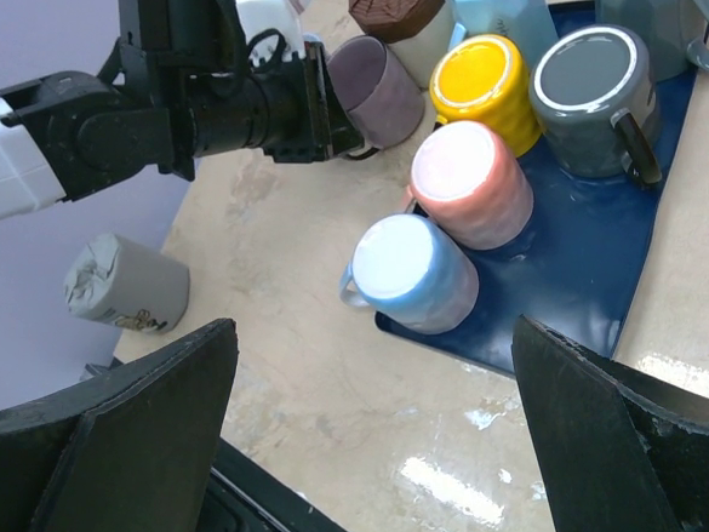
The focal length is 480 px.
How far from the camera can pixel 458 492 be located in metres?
0.379

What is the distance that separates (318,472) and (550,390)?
393 millimetres

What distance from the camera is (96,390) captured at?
0.091 m

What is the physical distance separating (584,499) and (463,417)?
31.7 centimetres

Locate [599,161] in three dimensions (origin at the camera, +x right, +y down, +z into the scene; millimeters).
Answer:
(198, -84, 374)

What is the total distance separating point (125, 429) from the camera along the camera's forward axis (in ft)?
0.283

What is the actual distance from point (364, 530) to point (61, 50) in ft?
2.157

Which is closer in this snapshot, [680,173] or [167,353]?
[167,353]

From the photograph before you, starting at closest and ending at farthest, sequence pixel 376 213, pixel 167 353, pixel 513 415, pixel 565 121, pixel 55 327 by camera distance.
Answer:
pixel 167 353
pixel 565 121
pixel 513 415
pixel 376 213
pixel 55 327

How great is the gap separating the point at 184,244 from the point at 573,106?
55.3 cm

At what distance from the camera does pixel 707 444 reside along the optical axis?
0.058 metres

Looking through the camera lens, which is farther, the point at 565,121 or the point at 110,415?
the point at 565,121

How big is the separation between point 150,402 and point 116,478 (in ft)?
0.051

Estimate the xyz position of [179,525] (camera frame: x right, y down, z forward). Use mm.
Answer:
(-40, 59, 109)

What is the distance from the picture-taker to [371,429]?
440 millimetres

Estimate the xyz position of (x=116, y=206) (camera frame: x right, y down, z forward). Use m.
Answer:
(-0.343, -0.086, 0.704)

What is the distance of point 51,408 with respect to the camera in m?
0.081

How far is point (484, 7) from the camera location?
39.7cm

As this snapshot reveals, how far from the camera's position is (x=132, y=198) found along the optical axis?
0.717m

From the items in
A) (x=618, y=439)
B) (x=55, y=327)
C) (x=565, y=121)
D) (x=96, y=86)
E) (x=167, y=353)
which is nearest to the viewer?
(x=618, y=439)

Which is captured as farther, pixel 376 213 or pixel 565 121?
pixel 376 213

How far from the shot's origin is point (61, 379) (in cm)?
70.4

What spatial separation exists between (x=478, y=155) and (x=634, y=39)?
0.132m
